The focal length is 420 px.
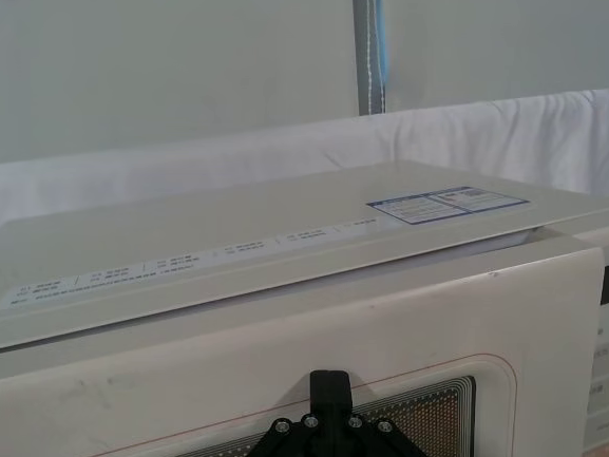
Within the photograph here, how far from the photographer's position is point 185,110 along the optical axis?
0.697 meters

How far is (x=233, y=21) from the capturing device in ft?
2.245

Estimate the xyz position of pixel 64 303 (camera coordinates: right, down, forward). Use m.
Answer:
(-0.109, 0.034, 0.188)

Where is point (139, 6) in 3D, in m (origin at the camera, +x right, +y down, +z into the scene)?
(-0.253, -0.341, 0.641)

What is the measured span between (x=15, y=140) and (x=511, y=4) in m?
0.915

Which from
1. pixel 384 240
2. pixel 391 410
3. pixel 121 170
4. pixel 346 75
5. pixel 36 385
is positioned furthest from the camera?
pixel 346 75

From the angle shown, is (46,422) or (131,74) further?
(131,74)

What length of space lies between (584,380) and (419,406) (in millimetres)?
101

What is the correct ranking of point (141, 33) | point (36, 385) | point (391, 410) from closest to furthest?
point (36, 385) → point (391, 410) → point (141, 33)

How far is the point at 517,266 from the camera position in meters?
0.190

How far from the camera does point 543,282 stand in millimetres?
195

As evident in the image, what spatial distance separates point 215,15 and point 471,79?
1.646ft

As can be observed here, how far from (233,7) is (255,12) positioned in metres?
0.036

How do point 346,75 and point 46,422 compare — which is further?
point 346,75

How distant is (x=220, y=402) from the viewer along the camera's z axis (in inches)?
6.70

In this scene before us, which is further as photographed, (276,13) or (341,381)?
(276,13)

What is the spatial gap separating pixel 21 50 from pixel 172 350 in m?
0.654

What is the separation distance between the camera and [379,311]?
7.02 inches

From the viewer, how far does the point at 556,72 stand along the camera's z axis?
88.2 cm

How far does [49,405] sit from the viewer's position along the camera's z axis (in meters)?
0.158

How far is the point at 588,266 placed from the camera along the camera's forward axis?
0.201 metres

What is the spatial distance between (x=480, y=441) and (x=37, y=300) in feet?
0.747

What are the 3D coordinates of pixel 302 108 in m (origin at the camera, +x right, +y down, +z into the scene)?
(-0.004, -0.216, 0.752)
